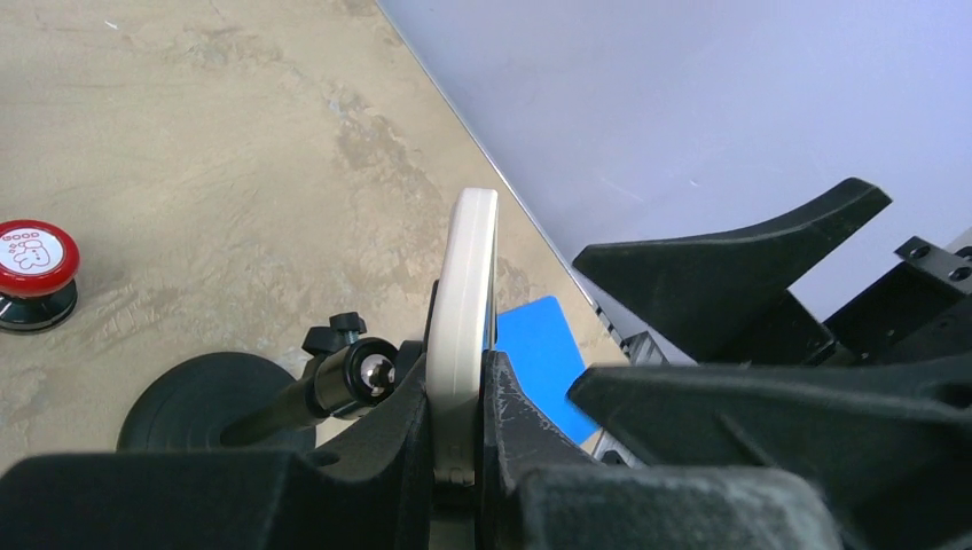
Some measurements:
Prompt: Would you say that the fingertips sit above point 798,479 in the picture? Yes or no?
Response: Yes.

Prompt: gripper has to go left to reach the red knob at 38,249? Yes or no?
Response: Yes.

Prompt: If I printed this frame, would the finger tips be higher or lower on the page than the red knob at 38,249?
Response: Lower.

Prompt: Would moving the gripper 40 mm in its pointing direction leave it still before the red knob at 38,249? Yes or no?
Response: Yes.

